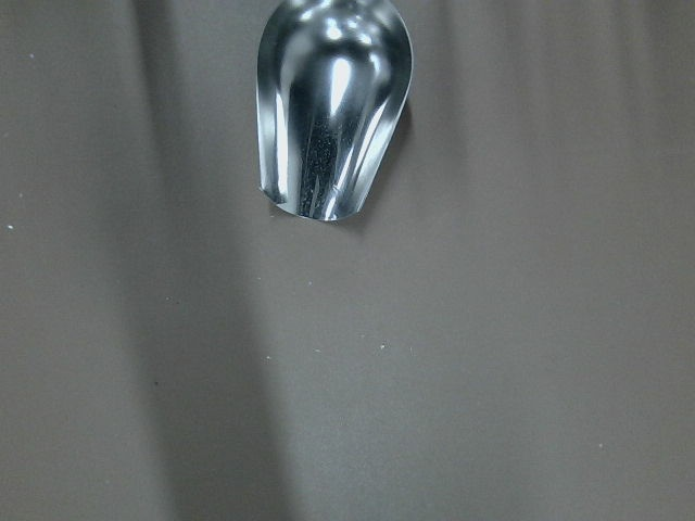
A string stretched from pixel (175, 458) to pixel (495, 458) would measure 9.2 in.
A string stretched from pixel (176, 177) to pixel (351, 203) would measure 4.8 in.
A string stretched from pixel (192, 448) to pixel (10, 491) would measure 5.4 in.
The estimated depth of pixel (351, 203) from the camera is 13.4 in.
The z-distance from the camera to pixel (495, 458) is 14.5 in.
